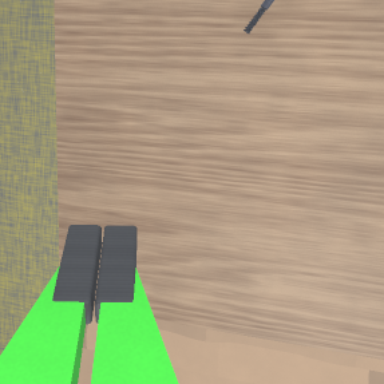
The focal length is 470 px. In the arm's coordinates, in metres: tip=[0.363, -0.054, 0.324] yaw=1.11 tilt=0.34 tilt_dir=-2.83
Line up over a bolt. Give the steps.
Bolt: pixel (266, 3)
Where the gripper would land: (213, 90)
Error right in the picture ≈ 0.036 m
Error up in the picture ≈ 0.068 m
Picture right, in the arm's axes = (cos(yaw), sin(yaw)) = (cos(1.11), sin(1.11)) = (0.445, 0.896)
Picture up, in the arm's axes = (-sin(yaw), cos(yaw)) = (-0.896, 0.445)
Move = error right × picture right + error up × picture up = 0.036 × (0.445, 0.896) + 0.068 × (-0.896, 0.445) = (-0.045, 0.063) m
Goal = tip + move = (0.363, -0.054) + (-0.045, 0.063) = (0.318, 0.009) m
Length of the move = √((-0.045)² + 0.063²) = 0.077 m
Lined up before moving (within 0.02 m)? 0.077 ≥ 0.02, so no
